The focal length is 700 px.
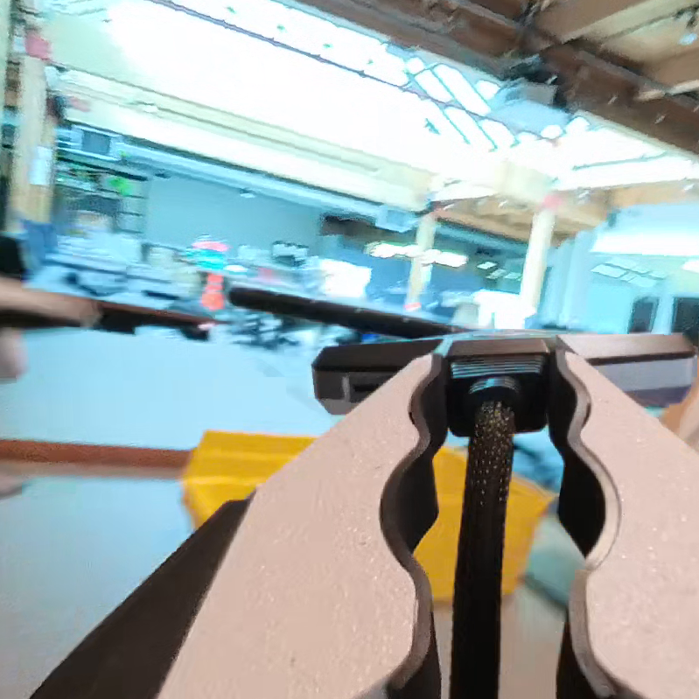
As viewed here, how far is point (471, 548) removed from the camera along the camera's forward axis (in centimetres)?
11.3

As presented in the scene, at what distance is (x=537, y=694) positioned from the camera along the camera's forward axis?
47.9cm

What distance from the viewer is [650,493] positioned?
8.6cm

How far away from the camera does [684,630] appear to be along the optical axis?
66mm

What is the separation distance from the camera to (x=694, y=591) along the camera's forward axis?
71 millimetres

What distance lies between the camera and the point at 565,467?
0.100 m
